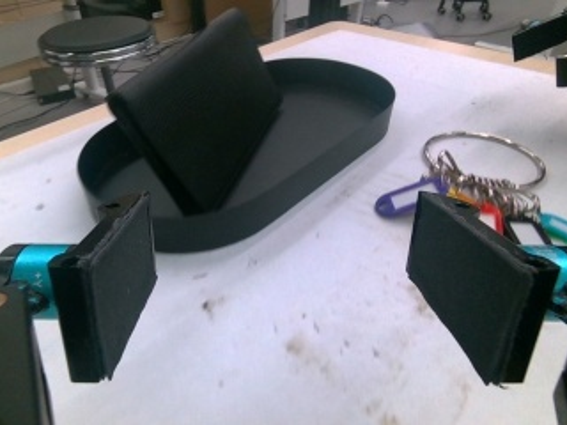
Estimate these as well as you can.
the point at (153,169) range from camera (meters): 0.227
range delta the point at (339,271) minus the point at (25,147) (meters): -0.094
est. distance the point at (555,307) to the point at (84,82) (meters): 2.096
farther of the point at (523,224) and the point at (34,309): point at (523,224)
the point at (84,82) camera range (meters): 1.783
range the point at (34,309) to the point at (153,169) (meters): 0.165
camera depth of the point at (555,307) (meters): 0.079
